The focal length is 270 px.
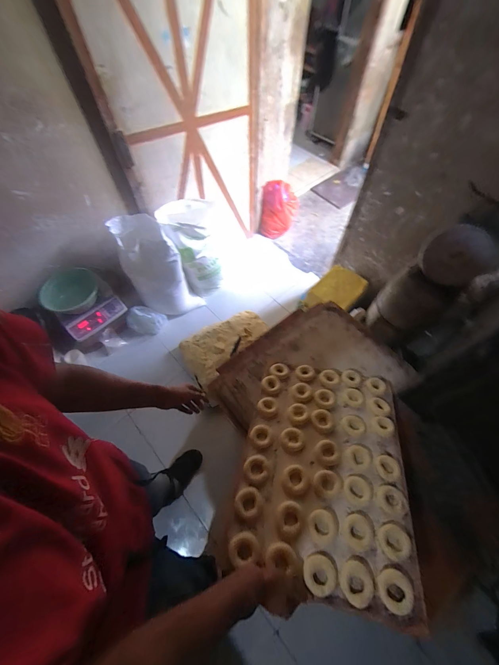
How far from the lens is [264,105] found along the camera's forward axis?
142.8 cm

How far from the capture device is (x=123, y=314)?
166.9 cm

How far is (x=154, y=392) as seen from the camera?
64.4 cm

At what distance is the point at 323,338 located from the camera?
1080 mm

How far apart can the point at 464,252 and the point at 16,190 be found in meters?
1.751

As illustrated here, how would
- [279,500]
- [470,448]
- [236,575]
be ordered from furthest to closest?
[470,448] → [279,500] → [236,575]

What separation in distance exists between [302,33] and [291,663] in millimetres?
2879

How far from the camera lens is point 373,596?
1.776 ft

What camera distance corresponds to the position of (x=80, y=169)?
1.255 m

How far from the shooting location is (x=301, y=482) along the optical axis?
688 mm

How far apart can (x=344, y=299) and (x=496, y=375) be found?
34.64 inches

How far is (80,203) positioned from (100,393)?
1237 millimetres

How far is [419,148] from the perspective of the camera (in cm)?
103.3

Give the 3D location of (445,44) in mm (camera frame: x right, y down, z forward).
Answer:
(582, -855, 798)

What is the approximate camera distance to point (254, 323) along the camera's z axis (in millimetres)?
1704

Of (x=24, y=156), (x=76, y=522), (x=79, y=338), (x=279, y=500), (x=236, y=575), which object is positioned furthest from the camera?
(x=79, y=338)

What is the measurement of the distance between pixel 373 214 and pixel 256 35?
2.809 ft

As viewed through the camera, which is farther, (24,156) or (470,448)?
(24,156)

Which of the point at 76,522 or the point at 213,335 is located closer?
the point at 76,522

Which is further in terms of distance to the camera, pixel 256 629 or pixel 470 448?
pixel 256 629

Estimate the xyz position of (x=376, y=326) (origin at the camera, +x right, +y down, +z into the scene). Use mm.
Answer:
(501, -23, 1063)

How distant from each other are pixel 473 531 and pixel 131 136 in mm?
1940

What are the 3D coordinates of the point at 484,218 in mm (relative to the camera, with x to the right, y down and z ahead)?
(699, -340, 802)
